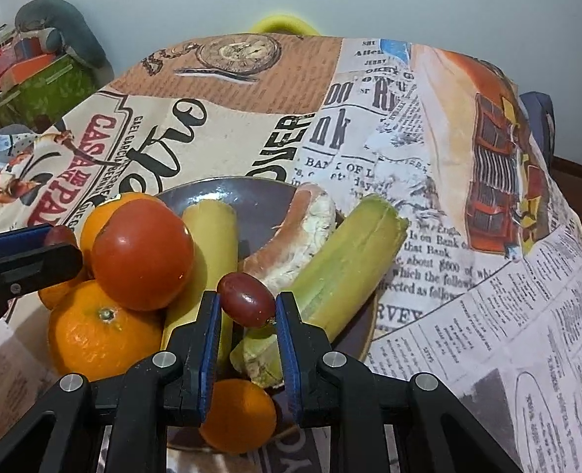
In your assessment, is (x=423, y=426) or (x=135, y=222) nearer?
(x=423, y=426)

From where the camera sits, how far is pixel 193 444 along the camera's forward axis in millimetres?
113

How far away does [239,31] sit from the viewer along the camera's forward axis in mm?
1015

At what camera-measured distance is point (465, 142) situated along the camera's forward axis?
0.258 meters

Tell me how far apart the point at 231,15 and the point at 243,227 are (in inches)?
45.46

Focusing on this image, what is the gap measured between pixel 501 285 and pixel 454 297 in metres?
0.043

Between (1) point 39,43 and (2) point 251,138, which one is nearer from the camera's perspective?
(2) point 251,138

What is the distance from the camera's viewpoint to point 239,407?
0.105 meters

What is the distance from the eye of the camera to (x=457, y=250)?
7.71 inches

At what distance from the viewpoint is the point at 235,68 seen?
383mm

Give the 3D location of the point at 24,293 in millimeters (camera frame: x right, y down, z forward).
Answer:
(-107, 25, 87)

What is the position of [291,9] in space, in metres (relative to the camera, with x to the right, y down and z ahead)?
(0.039, -0.850, 0.922)

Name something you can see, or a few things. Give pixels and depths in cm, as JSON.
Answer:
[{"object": "grey cushion", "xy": [56, 25], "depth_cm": 81.7}, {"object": "small orange", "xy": [239, 415], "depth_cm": 10.3}, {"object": "banana", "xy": [212, 237], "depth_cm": 16.0}, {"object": "red tomato", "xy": [143, 254], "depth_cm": 11.1}, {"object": "green corn husk", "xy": [352, 262], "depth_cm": 14.3}, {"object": "dark plate", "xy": [254, 198], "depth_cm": 22.5}]

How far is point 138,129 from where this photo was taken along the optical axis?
327 mm

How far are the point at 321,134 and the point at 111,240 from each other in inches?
8.71

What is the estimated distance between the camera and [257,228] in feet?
0.690

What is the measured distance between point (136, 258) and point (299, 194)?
12.8 centimetres

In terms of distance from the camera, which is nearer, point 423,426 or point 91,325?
point 423,426
